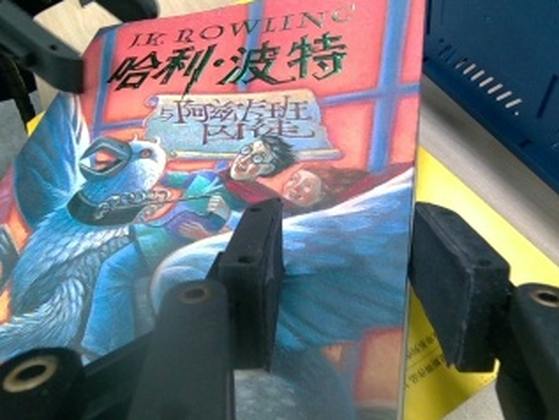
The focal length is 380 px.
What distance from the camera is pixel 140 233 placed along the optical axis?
4.60 inches

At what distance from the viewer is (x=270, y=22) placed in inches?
6.58

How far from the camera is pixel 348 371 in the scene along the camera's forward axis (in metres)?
0.08

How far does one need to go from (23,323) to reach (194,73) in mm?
112

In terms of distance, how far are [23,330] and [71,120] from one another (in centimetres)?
10.1

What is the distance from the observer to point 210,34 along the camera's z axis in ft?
0.58

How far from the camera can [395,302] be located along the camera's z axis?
8.1 cm

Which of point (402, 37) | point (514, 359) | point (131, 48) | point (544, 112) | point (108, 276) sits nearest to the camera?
point (514, 359)

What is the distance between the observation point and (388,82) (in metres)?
0.12

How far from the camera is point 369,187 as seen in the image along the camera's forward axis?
0.318 feet

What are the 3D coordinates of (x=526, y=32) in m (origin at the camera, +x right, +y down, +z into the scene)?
(0.100, -0.072, 0.146)

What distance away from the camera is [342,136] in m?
0.11

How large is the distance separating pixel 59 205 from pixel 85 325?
5.7 cm

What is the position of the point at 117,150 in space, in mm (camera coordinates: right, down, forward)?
(-62, -23, 153)

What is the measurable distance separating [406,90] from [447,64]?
116mm

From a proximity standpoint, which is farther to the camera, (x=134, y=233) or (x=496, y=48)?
(x=496, y=48)

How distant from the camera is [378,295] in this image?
83 mm

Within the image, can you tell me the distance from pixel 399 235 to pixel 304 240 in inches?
0.91

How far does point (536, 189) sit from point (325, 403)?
154 mm

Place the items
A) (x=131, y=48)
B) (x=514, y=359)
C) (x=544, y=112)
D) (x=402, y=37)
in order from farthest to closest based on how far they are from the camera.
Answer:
(x=131, y=48)
(x=544, y=112)
(x=402, y=37)
(x=514, y=359)

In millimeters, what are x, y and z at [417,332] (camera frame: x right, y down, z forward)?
(33, 29, 89)

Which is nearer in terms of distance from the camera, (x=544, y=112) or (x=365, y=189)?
(x=365, y=189)

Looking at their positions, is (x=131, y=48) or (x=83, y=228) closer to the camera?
(x=83, y=228)
